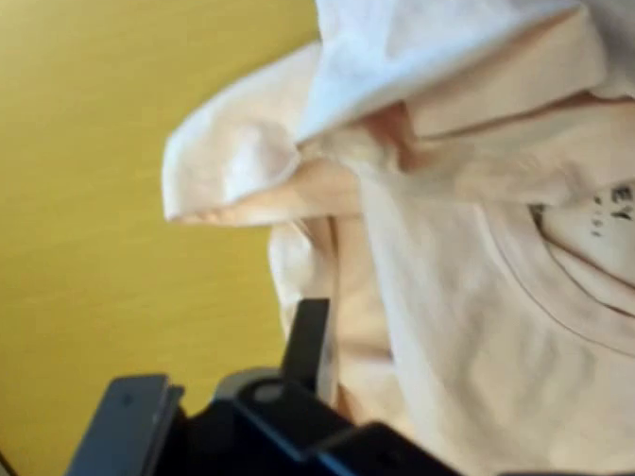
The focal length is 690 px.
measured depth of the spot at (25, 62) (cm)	35
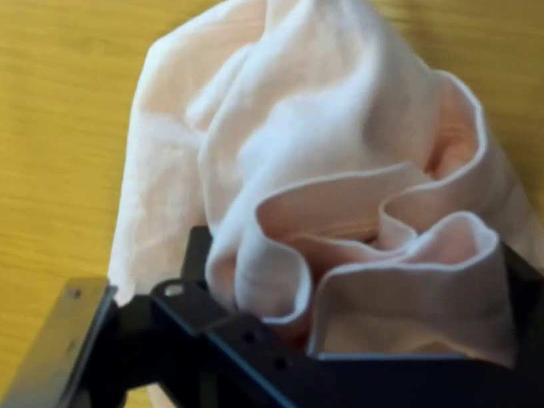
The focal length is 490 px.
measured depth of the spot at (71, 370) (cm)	9
